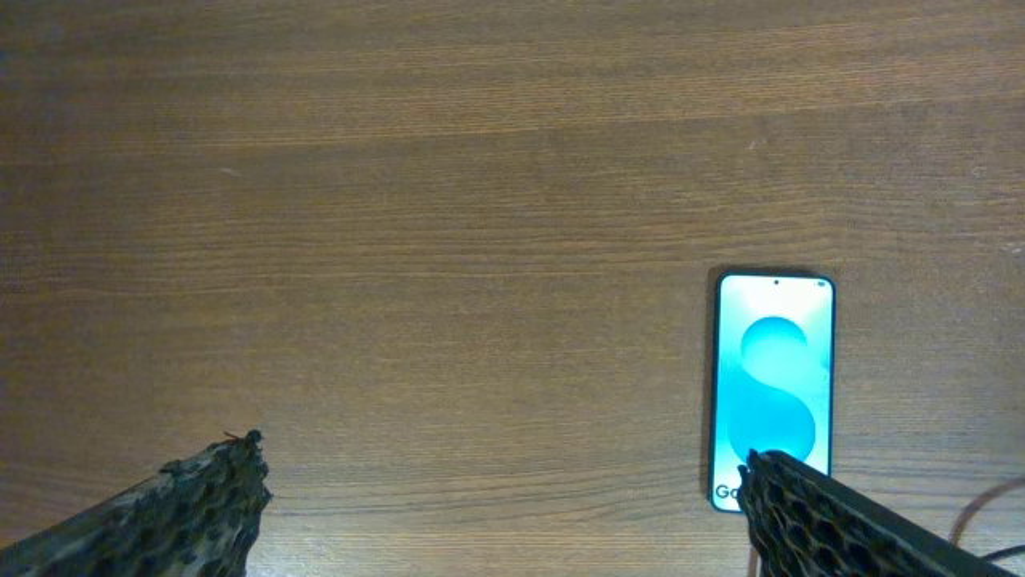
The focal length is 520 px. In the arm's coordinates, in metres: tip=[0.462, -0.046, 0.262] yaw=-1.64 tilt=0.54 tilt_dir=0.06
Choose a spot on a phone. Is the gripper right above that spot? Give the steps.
Phone: pixel (774, 306)
Going straight down, the gripper lands at: (541, 368)
Offset right in the picture ≈ 0.155 m
Offset up in the picture ≈ 0.044 m
Picture right, in the arm's axes = (cos(yaw), sin(yaw)) = (cos(-1.64), sin(-1.64)) = (-0.069, -0.998)
Picture up, in the arm's axes = (-sin(yaw), cos(yaw)) = (0.998, -0.069)
Move = offset right × picture right + offset up × picture up = 0.155 × (-0.069, -0.998) + 0.044 × (0.998, -0.069) = (0.033, -0.158) m
Goal = tip + move = (0.462, -0.046) + (0.033, -0.158) = (0.495, -0.204) m
Distance to move = √(0.033² + (-0.158)²) = 0.161 m
Lined up (within 0.02 m)? 0.161 ≥ 0.02, so no
